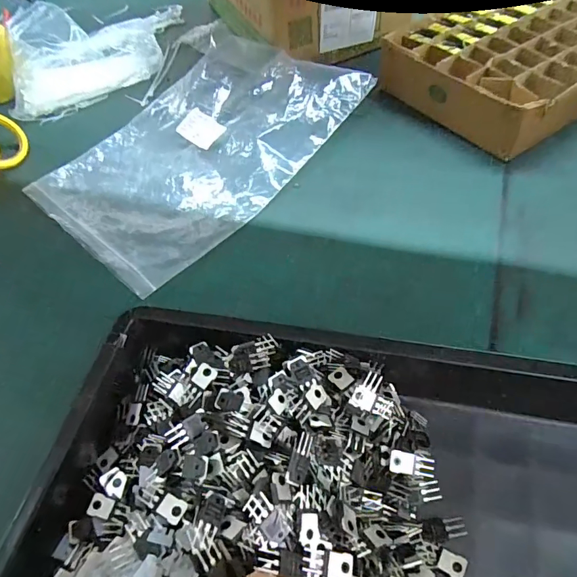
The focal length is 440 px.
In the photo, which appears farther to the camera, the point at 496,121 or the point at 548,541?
the point at 496,121

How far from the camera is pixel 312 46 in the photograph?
2.346 ft

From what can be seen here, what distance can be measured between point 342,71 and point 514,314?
41.3 cm

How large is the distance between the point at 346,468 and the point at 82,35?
901 millimetres

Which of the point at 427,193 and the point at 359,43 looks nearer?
the point at 427,193

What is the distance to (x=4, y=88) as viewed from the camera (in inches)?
31.36

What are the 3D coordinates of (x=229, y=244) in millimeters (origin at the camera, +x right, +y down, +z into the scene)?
(-71, -54, 527)

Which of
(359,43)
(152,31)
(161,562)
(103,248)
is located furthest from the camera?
(152,31)

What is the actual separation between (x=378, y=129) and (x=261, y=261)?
262 mm

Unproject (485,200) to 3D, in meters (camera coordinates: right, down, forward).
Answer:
(0.239, -0.106, 0.528)

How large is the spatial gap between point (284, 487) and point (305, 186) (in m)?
0.389

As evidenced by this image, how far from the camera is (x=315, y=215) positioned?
1.824 feet

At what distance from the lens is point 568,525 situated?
0.322 metres

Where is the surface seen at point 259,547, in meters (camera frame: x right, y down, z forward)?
(-0.018, 0.163, 0.275)

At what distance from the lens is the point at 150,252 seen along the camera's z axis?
0.522 meters

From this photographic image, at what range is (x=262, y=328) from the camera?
46.9 centimetres

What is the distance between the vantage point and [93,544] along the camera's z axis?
0.320 metres

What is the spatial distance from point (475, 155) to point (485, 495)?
41.5cm

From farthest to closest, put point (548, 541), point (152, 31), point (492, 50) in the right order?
point (152, 31), point (492, 50), point (548, 541)

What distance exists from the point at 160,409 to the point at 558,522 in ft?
1.051

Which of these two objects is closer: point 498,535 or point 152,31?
point 498,535

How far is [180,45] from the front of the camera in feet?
2.741

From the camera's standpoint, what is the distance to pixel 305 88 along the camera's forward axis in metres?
0.615
